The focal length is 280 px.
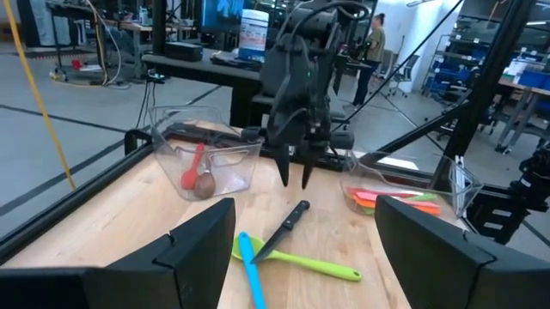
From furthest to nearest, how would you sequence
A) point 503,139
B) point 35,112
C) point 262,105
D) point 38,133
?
1. point 503,139
2. point 35,112
3. point 38,133
4. point 262,105

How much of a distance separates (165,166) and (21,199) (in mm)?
1725

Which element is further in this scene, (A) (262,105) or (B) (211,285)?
(A) (262,105)

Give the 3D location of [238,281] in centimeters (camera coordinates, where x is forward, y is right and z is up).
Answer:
(37.1, -5.2, -16.6)

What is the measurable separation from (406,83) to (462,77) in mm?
919

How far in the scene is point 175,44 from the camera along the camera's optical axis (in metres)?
1.04

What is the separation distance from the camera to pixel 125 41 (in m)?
4.53

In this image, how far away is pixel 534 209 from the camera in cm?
71.8

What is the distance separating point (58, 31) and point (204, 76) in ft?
15.93

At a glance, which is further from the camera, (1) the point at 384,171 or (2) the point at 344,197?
(1) the point at 384,171

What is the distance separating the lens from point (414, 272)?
0.08 meters

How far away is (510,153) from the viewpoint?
12.936 ft

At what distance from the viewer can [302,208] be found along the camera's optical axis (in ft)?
1.74

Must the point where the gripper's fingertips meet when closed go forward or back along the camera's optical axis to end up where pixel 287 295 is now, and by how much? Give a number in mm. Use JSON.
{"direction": "forward", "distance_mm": 253}

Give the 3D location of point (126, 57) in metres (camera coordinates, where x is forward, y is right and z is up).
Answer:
(4.630, -2.525, 1.669)

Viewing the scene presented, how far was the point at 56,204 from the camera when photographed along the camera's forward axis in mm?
412

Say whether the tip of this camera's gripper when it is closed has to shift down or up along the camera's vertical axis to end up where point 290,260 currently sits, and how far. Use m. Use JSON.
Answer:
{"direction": "down", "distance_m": 0.132}

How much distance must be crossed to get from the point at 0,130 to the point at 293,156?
9.641 ft

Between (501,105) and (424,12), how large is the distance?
2017 mm

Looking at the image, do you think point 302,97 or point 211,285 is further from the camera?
point 302,97

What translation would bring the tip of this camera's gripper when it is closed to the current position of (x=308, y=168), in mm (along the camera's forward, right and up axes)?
(346, 40, 0)

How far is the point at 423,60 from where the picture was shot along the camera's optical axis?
5194 mm

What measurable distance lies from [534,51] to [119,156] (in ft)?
18.98

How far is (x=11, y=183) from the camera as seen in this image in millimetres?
1787

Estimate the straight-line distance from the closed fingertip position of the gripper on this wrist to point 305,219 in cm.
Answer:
42.3

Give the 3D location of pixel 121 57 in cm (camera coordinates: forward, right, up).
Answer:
(453.6, -256.0, 165.0)

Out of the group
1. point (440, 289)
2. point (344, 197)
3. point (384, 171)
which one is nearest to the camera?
point (440, 289)
